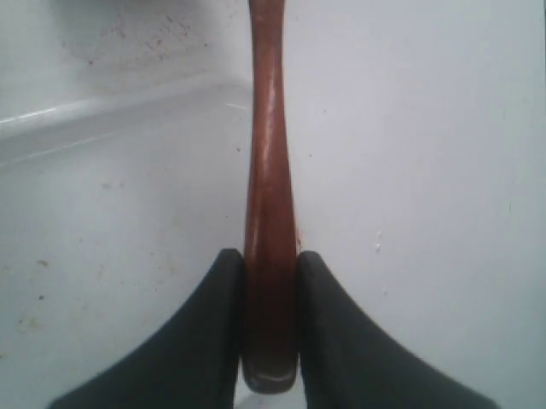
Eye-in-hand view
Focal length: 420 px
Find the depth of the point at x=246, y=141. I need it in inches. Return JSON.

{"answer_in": 9.6}

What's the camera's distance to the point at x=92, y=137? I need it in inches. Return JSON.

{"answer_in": 7.9}

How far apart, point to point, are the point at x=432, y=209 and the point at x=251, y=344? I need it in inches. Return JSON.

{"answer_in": 11.0}

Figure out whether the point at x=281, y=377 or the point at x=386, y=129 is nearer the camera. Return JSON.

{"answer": "point at x=281, y=377"}

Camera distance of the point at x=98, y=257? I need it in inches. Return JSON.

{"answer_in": 8.2}

